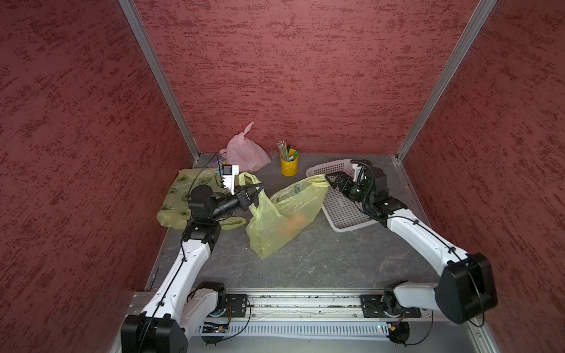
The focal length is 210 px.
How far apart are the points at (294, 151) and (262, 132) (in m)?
0.21
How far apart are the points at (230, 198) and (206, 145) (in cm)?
69.4
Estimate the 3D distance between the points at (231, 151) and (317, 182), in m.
0.48
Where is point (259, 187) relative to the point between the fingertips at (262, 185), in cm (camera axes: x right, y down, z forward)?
-1.1, 0.5, -0.6
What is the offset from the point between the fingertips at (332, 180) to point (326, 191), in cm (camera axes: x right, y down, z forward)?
-2.0, 4.3, 2.5
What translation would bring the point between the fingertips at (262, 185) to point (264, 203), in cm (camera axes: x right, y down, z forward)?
0.6, 6.1, 0.7
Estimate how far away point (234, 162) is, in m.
1.00
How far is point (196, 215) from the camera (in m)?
0.57
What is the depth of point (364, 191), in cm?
69.2
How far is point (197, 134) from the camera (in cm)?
117.0
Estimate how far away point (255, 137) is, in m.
1.18
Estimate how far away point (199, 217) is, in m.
0.57
